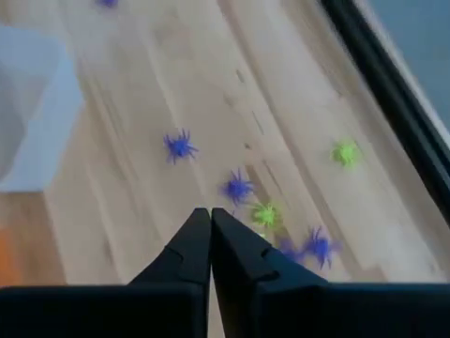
[request] i need the depth for the purple spider located at (181, 149)
[A] 44 cm [B] 28 cm [C] 70 cm [D] 17 cm
[reply] B
[request] What is the distance between the camera and the bright green spider located at (345, 151)?
[A] 53 cm [B] 104 cm [C] 27 cm [D] 14 cm
[reply] C
